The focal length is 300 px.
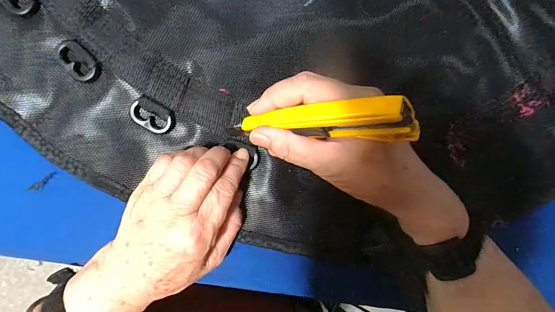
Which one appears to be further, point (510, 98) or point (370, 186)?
point (510, 98)

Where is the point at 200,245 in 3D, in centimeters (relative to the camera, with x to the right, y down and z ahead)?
(-5.8, 6.8, 22.6)

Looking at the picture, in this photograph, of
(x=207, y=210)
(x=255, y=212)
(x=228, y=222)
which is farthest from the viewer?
(x=255, y=212)

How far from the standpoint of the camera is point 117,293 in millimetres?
237

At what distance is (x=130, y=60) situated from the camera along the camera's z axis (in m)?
0.270

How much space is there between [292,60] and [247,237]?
0.177 m

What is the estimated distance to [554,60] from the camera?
315 millimetres

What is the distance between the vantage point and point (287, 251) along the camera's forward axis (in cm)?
29.2

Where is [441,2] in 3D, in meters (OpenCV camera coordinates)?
(0.166, -0.155, 0.301)

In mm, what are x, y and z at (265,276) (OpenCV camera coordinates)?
(-12, 123, 303)

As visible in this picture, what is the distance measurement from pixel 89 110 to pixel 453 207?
318mm

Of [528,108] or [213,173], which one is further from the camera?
[528,108]

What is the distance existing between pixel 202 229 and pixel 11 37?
23.6 cm

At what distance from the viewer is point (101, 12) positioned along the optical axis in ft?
0.878

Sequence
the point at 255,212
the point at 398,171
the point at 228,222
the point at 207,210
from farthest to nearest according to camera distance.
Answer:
the point at 255,212
the point at 228,222
the point at 207,210
the point at 398,171

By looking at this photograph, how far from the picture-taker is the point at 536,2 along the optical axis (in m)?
0.304

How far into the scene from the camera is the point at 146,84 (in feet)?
0.894

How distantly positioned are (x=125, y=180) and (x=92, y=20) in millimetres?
147

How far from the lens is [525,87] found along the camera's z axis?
0.317 m

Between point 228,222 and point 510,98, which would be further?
point 510,98

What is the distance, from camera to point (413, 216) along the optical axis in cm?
23.4

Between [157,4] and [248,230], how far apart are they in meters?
0.227
